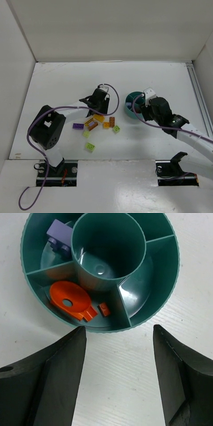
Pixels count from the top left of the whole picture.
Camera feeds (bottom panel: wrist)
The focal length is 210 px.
Does the purple brick at 59,234 appear on the right-hand side relative to the gripper?
no

Is the teal bowl at 172,276 within 0.04 meters of the gripper's line of approach?
no

How far in the gripper's pointing direction does the purple brick at 59,234 lie beyond the fingertips (meters)? Just the number.
0.113

How far in the gripper's pointing direction does the teal bowl at 172,276 lie beyond the fingertips (meters)? Just the number.
0.075

